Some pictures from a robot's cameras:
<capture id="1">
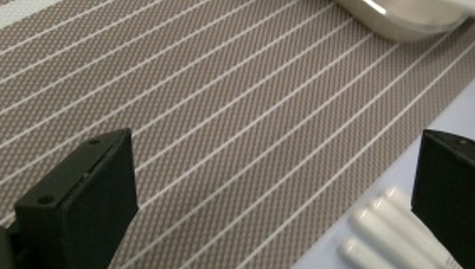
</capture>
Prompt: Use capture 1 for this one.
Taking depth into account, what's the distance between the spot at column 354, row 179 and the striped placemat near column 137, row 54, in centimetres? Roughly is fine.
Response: ~10cm

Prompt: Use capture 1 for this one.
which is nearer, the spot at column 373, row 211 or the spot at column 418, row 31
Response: The spot at column 373, row 211

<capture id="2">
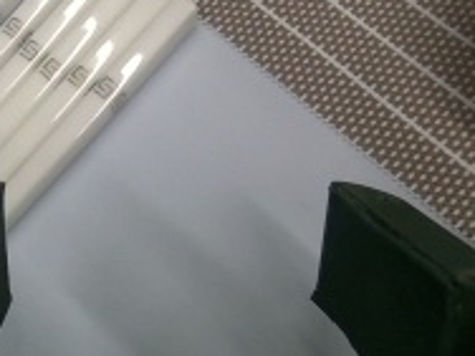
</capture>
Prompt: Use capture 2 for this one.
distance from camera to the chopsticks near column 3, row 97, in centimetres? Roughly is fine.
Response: ~12cm

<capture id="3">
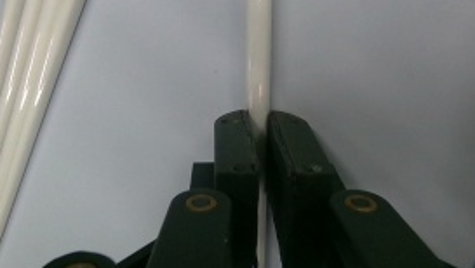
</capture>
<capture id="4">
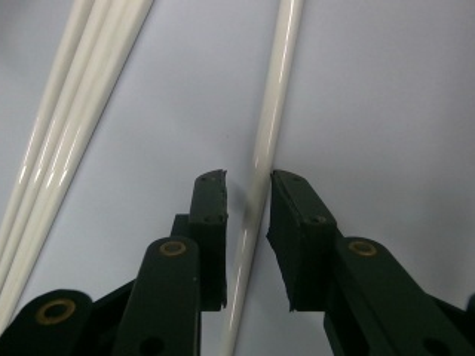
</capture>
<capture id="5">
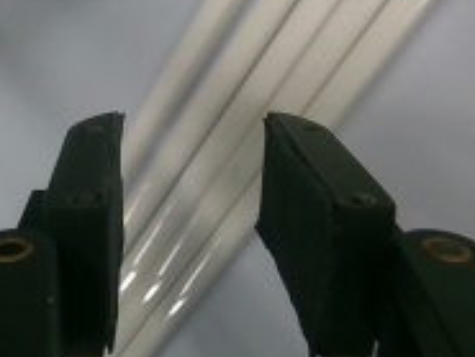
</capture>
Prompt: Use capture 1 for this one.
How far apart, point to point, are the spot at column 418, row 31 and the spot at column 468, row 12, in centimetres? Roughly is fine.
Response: ~3cm

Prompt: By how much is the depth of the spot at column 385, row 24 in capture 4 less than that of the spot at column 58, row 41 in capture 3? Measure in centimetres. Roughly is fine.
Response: 3cm

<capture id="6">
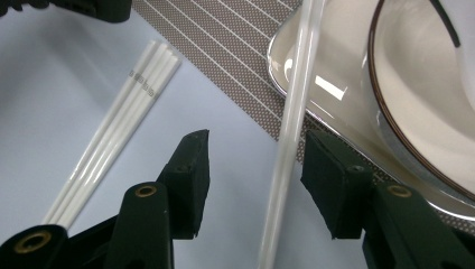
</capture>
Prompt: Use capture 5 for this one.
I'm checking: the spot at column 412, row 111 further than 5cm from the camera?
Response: Yes

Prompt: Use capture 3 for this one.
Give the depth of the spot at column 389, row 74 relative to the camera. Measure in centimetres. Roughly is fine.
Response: ~9cm

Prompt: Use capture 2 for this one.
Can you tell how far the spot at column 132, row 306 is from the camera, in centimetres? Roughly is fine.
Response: ~12cm

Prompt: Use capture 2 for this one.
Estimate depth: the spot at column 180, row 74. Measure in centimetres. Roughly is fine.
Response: ~14cm

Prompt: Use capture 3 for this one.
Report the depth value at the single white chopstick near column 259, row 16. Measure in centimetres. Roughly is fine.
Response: ~10cm

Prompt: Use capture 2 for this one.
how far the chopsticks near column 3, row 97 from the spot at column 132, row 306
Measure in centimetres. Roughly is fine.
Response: ~6cm

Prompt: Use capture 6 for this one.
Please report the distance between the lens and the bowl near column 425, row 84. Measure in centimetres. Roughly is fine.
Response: ~13cm

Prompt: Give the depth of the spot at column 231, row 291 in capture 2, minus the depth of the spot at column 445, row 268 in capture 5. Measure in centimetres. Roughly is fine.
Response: 5cm

